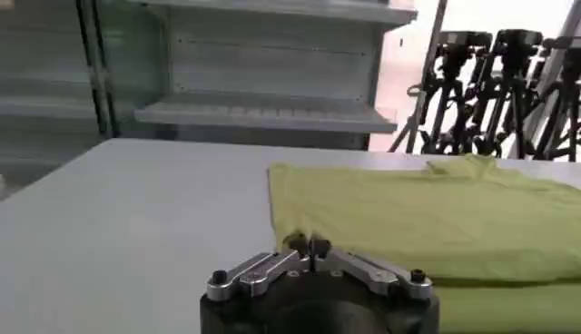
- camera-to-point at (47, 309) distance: 9 in
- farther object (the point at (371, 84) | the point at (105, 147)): the point at (371, 84)
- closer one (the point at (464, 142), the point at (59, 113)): the point at (59, 113)
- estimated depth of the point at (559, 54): 51 in
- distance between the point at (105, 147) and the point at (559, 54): 69 in
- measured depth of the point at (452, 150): 47 in
